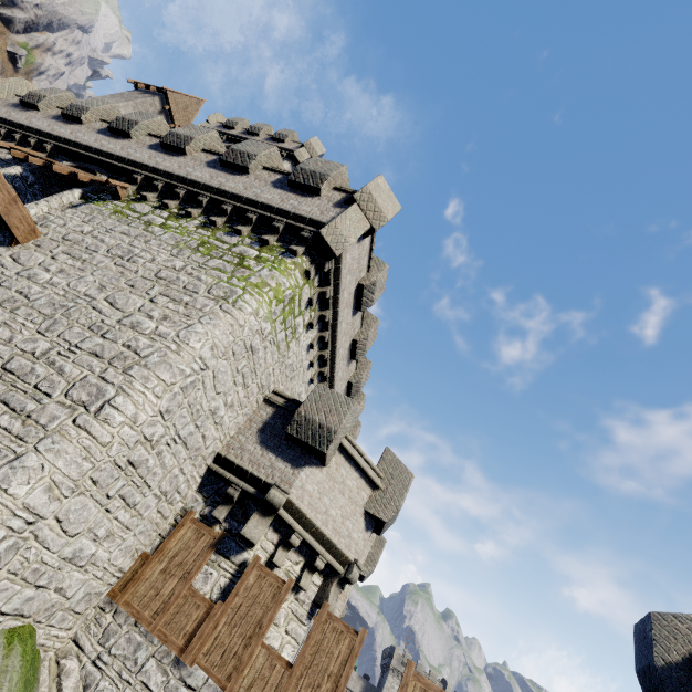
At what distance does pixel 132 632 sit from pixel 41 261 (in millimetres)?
9079

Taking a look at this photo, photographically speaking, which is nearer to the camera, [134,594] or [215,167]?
[134,594]

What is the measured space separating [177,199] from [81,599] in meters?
11.0

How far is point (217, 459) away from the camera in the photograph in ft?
31.7

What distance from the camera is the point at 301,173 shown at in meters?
12.1

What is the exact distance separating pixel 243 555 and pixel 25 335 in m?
6.89

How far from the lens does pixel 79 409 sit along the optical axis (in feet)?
20.7

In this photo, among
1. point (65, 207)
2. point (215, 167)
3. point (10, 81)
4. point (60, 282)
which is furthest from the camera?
point (10, 81)

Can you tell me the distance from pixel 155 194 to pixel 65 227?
290 cm

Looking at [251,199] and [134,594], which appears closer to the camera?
[134,594]

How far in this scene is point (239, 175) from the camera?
41.5 ft

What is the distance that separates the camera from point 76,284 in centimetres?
867

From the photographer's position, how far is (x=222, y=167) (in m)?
13.0

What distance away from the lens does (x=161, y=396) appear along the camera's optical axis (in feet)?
23.2

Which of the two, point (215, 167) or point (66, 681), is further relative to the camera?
point (215, 167)

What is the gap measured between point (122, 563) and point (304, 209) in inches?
407

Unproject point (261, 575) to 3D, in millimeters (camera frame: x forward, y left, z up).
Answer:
(8227, 1967, -5315)

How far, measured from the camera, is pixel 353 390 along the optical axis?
18.2m

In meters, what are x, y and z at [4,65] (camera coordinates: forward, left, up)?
(71.59, 69.10, 56.78)

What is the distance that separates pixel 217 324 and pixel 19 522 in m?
4.65

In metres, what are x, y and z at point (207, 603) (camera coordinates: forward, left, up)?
(7.80, 3.05, -5.64)

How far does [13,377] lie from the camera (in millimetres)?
6697

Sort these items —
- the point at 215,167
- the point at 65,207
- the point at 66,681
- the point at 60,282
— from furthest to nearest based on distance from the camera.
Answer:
1. the point at 215,167
2. the point at 65,207
3. the point at 60,282
4. the point at 66,681
